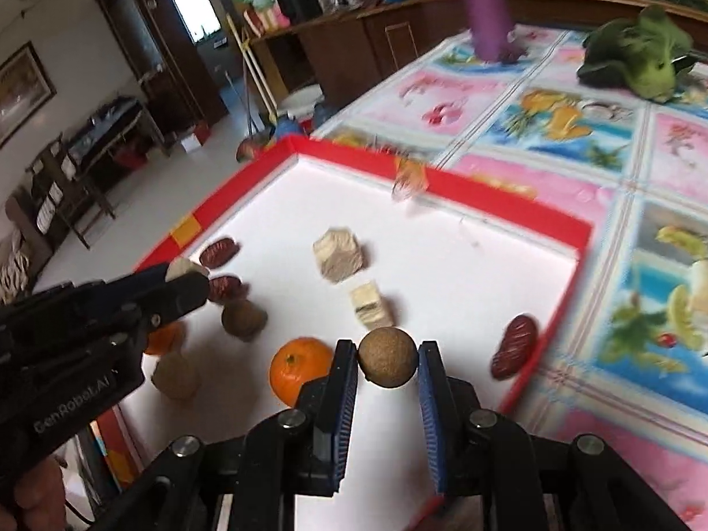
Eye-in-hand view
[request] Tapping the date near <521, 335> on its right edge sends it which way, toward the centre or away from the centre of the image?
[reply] Toward the centre
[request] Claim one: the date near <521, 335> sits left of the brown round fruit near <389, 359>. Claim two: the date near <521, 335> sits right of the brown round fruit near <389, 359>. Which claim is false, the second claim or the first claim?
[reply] The first claim
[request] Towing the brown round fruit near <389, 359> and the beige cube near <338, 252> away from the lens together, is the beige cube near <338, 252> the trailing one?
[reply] No
